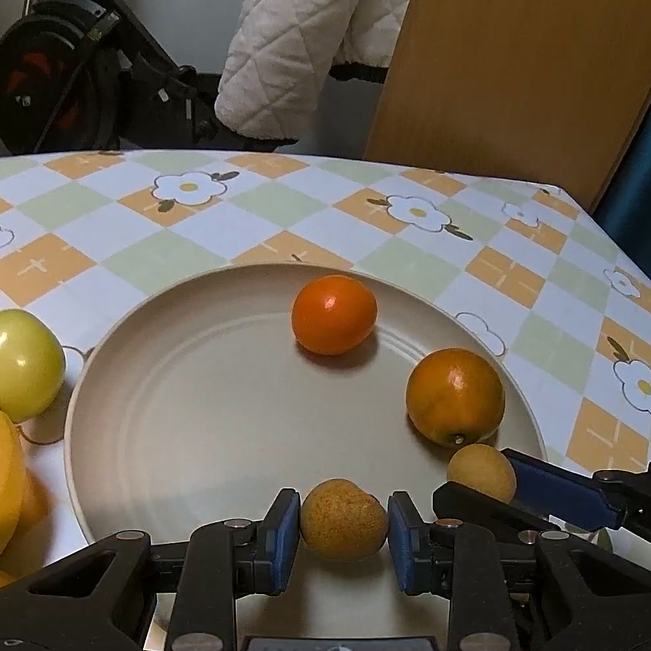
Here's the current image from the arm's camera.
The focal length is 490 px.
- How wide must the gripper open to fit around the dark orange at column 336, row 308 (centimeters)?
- approximately 4.0 centimeters
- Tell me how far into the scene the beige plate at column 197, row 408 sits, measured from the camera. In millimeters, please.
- approximately 201 millimeters
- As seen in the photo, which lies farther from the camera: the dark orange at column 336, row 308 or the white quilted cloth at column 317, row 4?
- the white quilted cloth
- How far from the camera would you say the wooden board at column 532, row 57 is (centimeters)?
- approximately 43.7 centimeters
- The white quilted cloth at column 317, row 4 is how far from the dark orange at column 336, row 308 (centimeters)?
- approximately 59.0 centimeters
